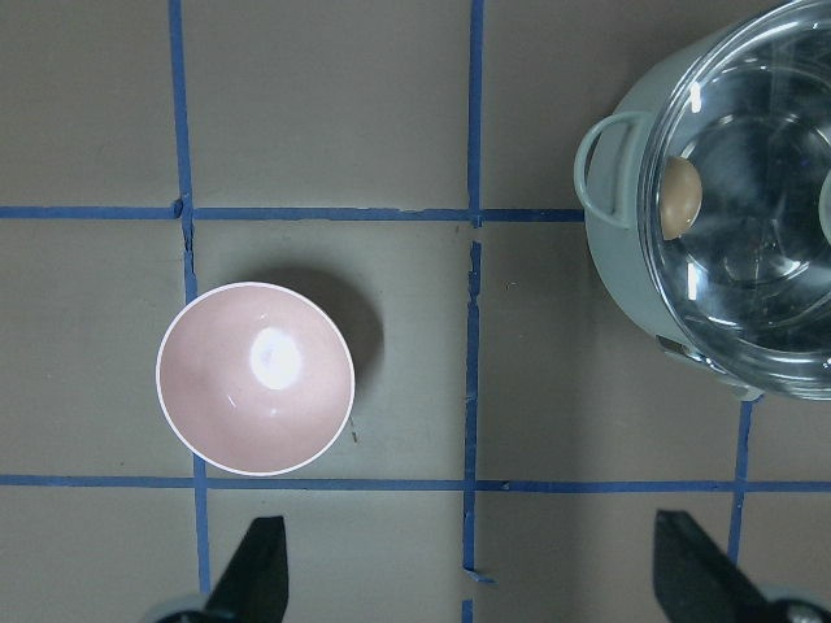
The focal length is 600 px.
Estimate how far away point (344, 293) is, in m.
0.51
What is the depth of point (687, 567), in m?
0.13
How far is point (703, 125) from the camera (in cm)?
45.0
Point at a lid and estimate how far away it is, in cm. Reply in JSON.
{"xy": [734, 187], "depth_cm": 46.3}
